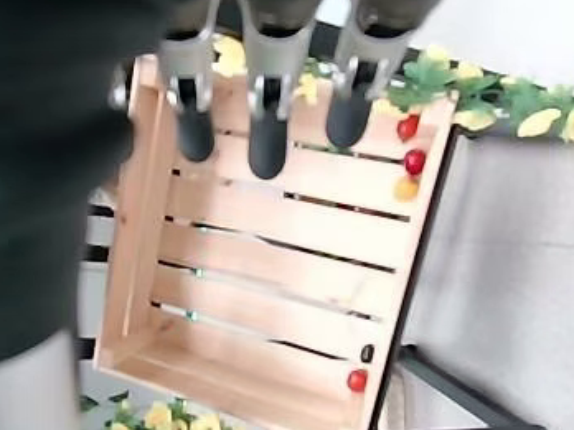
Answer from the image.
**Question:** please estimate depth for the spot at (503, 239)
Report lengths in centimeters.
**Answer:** Around 101.1 cm.

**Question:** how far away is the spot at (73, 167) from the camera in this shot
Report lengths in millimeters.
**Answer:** Around 59 mm.

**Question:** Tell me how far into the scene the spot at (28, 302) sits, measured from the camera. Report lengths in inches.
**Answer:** Around 2.4 in.

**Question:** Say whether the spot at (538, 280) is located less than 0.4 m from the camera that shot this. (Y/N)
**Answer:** N.

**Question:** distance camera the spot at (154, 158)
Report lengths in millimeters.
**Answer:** Around 719 mm.

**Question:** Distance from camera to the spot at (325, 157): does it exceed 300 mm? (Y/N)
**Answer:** Y.

